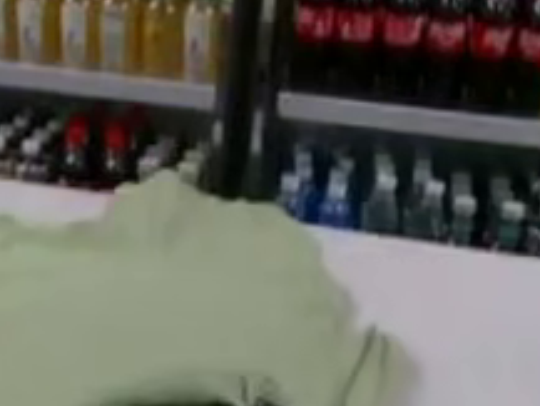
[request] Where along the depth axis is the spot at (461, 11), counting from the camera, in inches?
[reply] 52.6 inches
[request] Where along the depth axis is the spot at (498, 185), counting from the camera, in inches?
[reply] 59.3 inches
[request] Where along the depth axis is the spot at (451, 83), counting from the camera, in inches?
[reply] 54.5 inches
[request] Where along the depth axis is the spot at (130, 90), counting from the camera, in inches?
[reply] 55.0 inches
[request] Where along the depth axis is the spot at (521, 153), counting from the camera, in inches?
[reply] 63.6 inches
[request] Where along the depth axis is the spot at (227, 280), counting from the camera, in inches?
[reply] 23.0 inches
